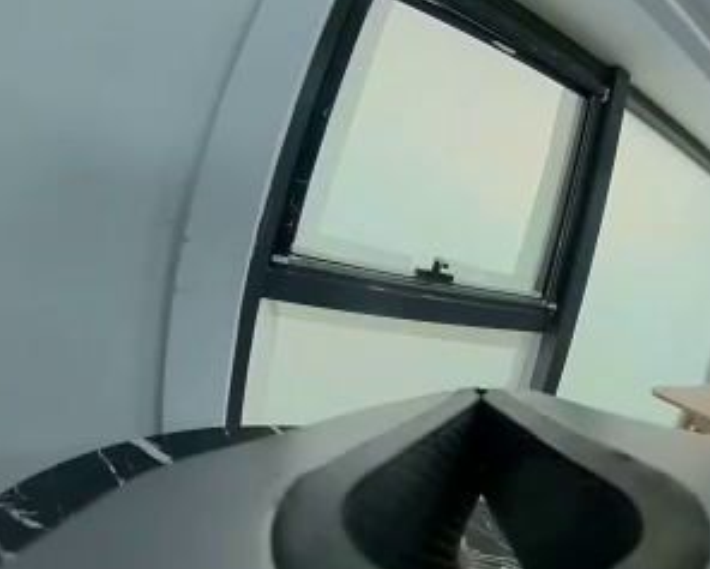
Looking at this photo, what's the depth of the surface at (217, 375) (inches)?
From the lens, the surface at (217, 375) is about 22.2 in away.
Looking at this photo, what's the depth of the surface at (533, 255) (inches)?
From the lens, the surface at (533, 255) is about 41.8 in away.
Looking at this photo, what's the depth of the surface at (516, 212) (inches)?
From the lens, the surface at (516, 212) is about 39.9 in away.
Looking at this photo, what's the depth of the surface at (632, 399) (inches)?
From the lens, the surface at (632, 399) is about 54.0 in away.
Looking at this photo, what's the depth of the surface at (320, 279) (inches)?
From the lens, the surface at (320, 279) is about 34.3 in away.
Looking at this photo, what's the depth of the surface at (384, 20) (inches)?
From the lens, the surface at (384, 20) is about 31.0 in away.
